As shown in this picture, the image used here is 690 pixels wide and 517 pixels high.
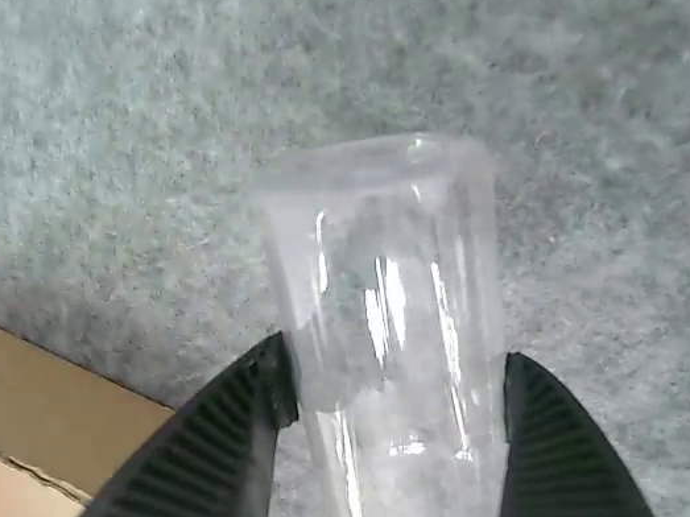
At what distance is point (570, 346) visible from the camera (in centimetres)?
15.0

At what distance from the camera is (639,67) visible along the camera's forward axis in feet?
0.417

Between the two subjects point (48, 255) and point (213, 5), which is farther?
point (48, 255)

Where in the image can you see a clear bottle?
(385, 331)

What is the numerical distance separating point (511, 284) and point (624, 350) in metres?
0.032

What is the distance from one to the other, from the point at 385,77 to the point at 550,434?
0.312ft

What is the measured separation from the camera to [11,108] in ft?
0.676

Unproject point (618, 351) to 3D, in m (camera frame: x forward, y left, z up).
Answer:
(0.145, -0.068, -0.023)

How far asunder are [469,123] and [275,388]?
3.09 inches

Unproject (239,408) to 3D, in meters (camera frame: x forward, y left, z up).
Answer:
(0.110, 0.019, -0.028)

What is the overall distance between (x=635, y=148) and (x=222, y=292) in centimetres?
12.6

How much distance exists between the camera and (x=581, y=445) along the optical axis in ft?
0.317

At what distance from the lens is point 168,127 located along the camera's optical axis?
183mm

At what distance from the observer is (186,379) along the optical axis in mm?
209

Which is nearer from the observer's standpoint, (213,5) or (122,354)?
(213,5)

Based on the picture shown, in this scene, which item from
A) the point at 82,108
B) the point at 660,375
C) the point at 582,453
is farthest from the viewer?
the point at 82,108

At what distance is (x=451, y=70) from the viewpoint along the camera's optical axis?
0.144 metres

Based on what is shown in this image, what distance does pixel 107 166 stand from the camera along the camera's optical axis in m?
0.196
